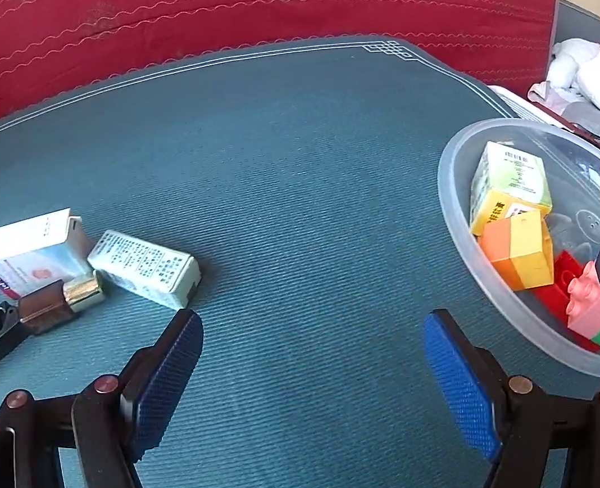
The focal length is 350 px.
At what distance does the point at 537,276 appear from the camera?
156 mm

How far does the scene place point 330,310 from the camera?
0.182 metres

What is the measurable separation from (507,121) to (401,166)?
3.97 inches

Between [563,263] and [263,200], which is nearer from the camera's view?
[563,263]

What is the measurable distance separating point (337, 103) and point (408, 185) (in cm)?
13.5

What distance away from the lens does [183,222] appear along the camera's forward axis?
0.221 metres

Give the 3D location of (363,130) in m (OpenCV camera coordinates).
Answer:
(0.057, -0.101, 0.292)

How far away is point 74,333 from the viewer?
0.165 meters

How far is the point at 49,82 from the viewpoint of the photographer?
399 millimetres

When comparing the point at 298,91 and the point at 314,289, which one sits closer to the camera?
the point at 314,289

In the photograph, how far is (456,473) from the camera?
0.123m

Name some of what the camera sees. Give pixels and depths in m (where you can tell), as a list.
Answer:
- mat [260,162]: 0.261 m
- lipstick [63,299]: 0.159 m
- pale box [145,269]: 0.168 m
- white-and-pink box [30,252]: 0.148 m
- bowl [462,195]

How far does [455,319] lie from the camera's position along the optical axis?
17.7cm

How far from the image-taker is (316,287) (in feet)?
0.627

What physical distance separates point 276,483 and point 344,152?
0.778ft

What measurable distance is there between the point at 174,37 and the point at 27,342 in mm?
486

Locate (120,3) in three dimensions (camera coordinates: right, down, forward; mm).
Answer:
(-278, -359, 376)

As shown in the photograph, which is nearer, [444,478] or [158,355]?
[158,355]
